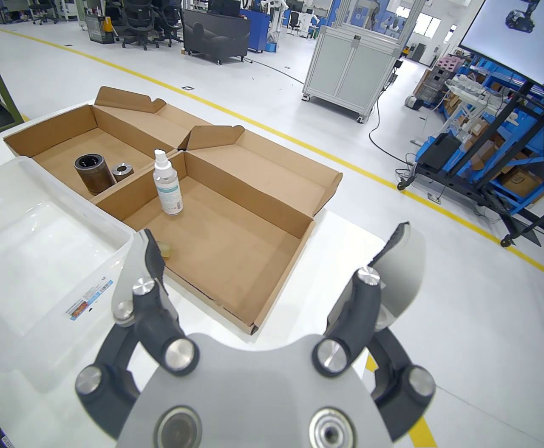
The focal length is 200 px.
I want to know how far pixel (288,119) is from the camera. 2.08 m
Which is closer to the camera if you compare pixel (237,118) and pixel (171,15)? pixel (237,118)
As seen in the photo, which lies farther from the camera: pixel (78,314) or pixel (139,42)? pixel (139,42)
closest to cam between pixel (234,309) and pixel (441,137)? pixel (234,309)
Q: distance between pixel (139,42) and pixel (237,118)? 2.87 m
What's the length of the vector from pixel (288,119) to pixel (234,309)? 2.13 m
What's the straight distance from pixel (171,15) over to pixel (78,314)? 4.74 m
